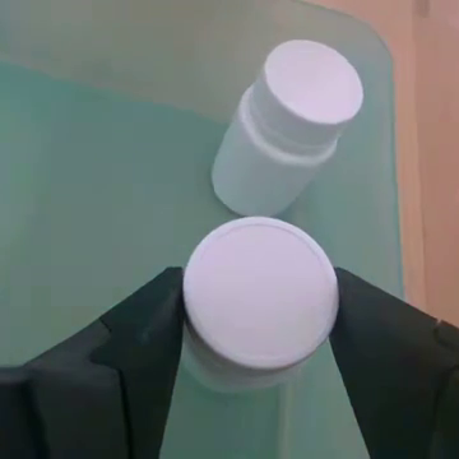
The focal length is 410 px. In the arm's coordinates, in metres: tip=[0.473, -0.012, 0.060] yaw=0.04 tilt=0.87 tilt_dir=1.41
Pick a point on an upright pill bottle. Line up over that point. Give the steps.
Upright pill bottle: pixel (260, 300)
Spot straight below the gripper: (254, 303)
Gap right in the picture ≈ -0.003 m
Gap up in the picture ≈ -0.004 m
Picture right, in the arm's axes = (cos(yaw), sin(yaw)) = (cos(0.04), sin(0.04)) = (0.999, 0.040)
Picture up, in the arm's axes = (-sin(yaw), cos(yaw)) = (-0.040, 0.999)
Move = gap right × picture right + gap up × picture up = -0.003 × (0.999, 0.040) + (-0.004) × (-0.040, 0.999) = (-0.003, -0.004) m
New position = tip + move = (0.473, -0.012) + (-0.003, -0.004) = (0.470, -0.016) m
Length of the move = √((-0.003)² + (-0.004)²) = 0.005 m
Lined up already (within 0.02 m)? 0.005 < 0.02, so yes
